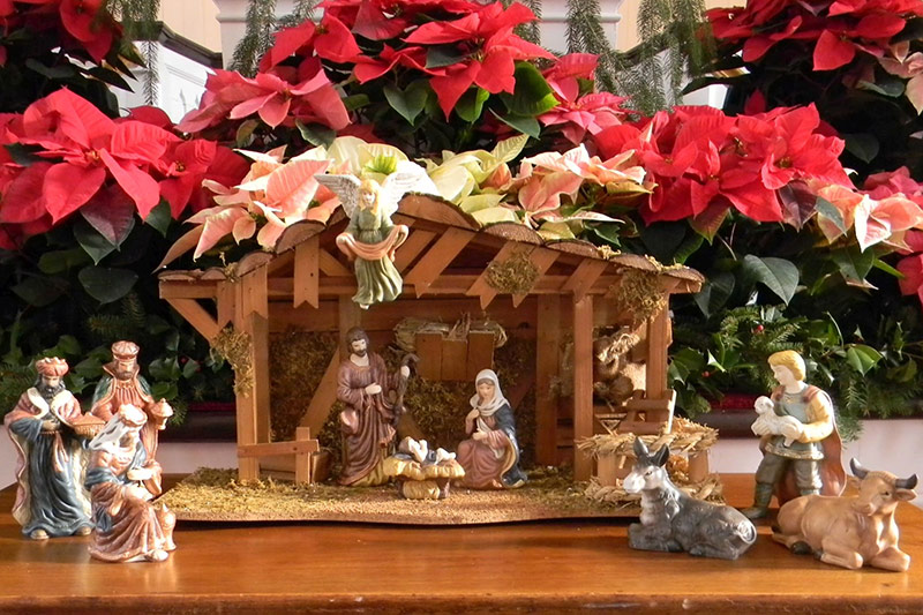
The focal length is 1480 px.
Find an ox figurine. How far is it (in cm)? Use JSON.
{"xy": [849, 523], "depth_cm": 126.1}
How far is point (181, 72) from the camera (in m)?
1.795
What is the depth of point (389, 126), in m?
1.583
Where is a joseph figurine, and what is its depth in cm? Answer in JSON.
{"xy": [366, 412], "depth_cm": 146.3}
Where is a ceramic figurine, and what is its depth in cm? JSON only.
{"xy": [795, 439], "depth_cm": 133.6}
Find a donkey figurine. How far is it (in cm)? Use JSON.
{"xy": [681, 515], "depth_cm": 130.2}
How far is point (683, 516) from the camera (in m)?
1.301
